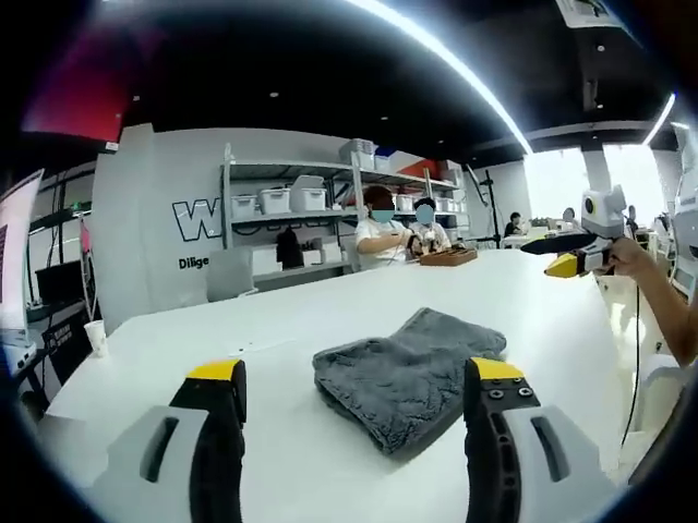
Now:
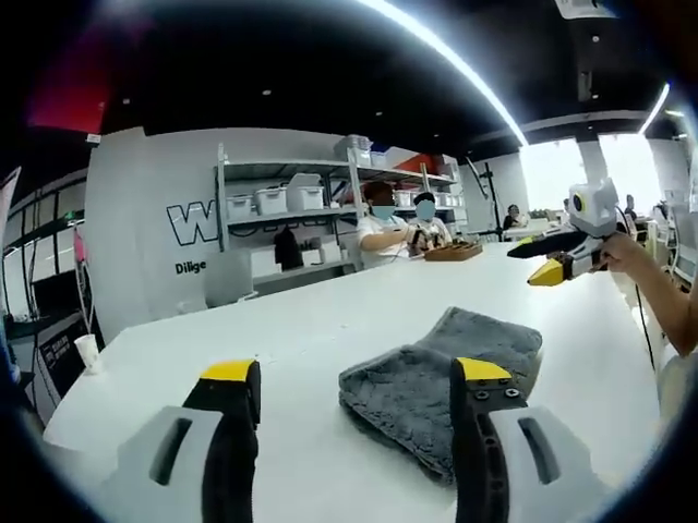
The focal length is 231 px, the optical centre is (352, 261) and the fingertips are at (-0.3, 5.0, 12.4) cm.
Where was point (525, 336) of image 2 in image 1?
[485, 336]
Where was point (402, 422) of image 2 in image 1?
[357, 396]
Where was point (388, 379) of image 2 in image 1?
[354, 362]
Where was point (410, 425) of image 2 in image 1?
[362, 398]
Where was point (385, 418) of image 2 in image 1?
[343, 391]
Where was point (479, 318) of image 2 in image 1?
[446, 319]
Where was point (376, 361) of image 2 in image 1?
[346, 347]
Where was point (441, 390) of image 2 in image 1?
[397, 374]
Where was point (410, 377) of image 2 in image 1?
[373, 362]
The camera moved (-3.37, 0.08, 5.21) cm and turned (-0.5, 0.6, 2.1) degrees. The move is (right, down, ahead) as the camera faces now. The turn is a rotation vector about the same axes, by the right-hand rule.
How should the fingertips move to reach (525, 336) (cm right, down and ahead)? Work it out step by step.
In image 1: (485, 336)
Lens distortion: too large to triangulate
Depth by eye ≈ 22.7 cm
Right of the camera ≈ 22.5 cm
Down from the camera ≈ 9.8 cm
Offset = (right, down, depth) − fingertips = (22.5, 9.8, 22.7) − (-0.3, 5.0, 12.4) = (22.8, 4.8, 10.3) cm
Between the fingers? no
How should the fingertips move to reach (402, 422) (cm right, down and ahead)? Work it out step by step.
In image 1: (357, 396)
Lens distortion: too large to triangulate
Depth by eye ≈ 15.1 cm
Right of the camera ≈ 4.1 cm
Down from the camera ≈ 13.1 cm
Offset = (right, down, depth) − fingertips = (4.1, 13.1, 15.1) − (-0.3, 5.0, 12.4) = (4.4, 8.1, 2.7) cm
Between the fingers? no
